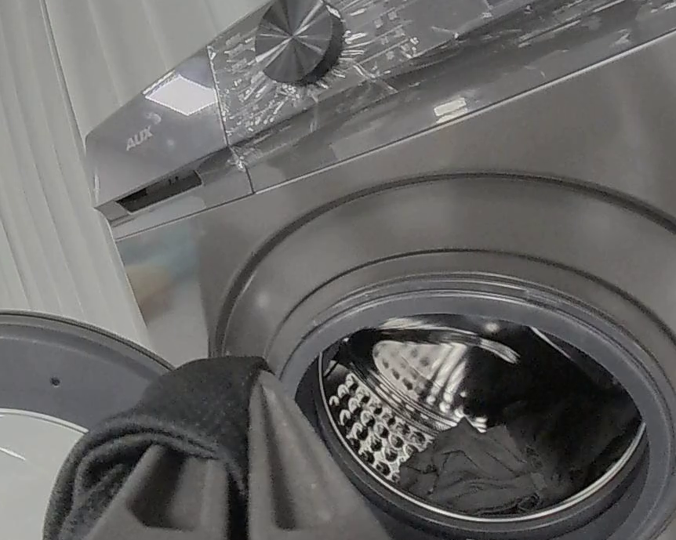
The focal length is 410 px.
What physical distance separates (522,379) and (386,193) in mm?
444

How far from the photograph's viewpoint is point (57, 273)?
1.30 meters

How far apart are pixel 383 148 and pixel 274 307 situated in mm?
166

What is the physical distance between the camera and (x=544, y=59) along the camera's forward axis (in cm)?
18.9

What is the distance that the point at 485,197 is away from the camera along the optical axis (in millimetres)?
240

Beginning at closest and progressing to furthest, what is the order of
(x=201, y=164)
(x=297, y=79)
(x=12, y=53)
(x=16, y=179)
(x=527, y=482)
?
(x=297, y=79)
(x=201, y=164)
(x=527, y=482)
(x=12, y=53)
(x=16, y=179)

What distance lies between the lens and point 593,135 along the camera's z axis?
0.20m

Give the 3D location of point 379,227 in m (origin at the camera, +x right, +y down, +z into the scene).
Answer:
(0.028, -0.027, 0.276)

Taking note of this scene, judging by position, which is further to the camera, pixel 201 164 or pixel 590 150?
pixel 201 164

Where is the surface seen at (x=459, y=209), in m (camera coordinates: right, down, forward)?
(0.074, -0.034, 0.249)

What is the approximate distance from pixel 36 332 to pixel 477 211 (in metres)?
0.36

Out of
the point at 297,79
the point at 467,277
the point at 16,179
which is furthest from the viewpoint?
the point at 16,179

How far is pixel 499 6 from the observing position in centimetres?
18.1

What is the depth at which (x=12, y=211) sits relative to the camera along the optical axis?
4.428 feet

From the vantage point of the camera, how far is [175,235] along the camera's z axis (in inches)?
13.99

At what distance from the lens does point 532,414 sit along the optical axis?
0.55m

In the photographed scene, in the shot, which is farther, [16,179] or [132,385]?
[16,179]

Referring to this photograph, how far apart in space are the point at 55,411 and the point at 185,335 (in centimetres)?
14.7

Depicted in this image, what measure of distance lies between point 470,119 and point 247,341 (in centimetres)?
26.7

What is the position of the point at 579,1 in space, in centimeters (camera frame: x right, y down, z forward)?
(13.0, -12.2, 16.8)

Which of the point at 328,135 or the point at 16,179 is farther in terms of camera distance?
the point at 16,179

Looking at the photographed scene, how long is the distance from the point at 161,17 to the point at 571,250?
89.9 centimetres

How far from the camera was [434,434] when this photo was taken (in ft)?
1.93
